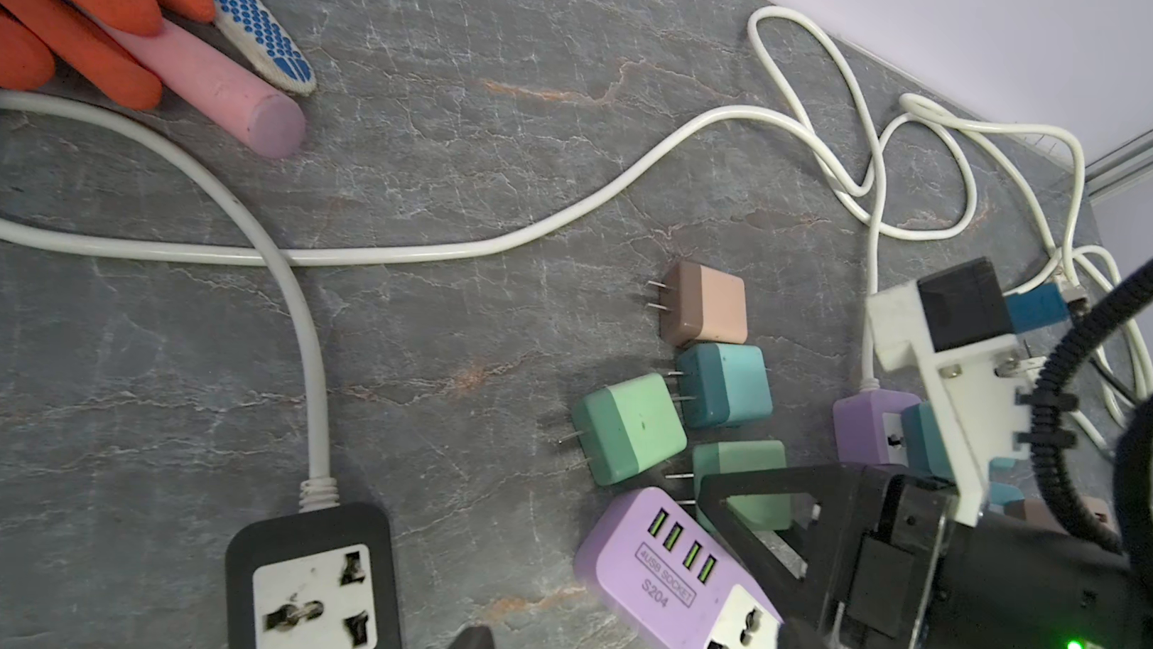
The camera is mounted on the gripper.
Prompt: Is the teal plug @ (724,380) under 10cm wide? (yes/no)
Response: yes

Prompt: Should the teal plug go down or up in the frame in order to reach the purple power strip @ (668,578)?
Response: down

